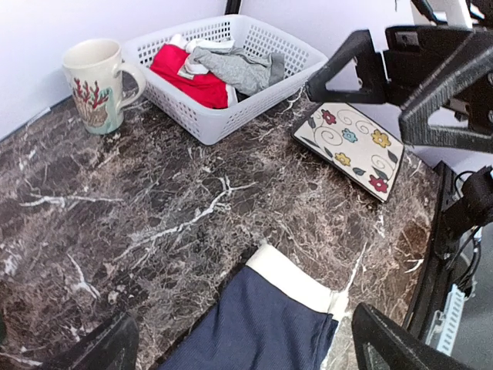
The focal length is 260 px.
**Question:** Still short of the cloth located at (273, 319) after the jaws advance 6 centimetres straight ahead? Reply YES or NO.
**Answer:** YES.

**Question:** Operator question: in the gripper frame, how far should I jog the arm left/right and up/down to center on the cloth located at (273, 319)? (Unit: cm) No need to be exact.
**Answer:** Right 4 centimetres / down 17 centimetres.

